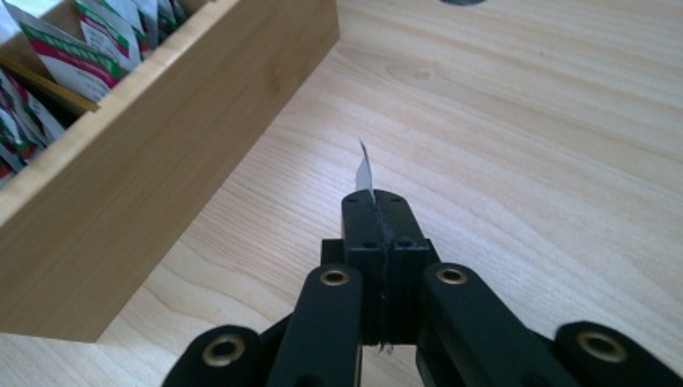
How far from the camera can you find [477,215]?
0.174 metres

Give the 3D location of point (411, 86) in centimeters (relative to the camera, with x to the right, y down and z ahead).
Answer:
(4.4, -6.7, 21.8)

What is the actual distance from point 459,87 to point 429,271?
0.564ft

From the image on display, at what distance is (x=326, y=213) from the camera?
18.3 centimetres

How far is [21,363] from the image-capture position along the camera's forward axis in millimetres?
161

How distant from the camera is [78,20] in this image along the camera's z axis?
16.9 cm

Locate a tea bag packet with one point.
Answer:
(364,171)

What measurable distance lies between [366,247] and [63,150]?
0.113m

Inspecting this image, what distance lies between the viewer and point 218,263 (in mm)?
175

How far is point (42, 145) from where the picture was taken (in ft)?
0.396

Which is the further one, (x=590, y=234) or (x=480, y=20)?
(x=480, y=20)

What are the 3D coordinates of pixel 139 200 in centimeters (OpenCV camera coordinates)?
(-8.7, 0.3, 15.1)

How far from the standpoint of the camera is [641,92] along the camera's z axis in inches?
7.87

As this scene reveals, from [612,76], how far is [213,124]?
0.230 meters

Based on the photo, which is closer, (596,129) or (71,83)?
(71,83)

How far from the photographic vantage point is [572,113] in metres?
0.198

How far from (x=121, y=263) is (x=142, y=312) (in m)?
0.028

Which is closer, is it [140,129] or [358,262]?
[358,262]
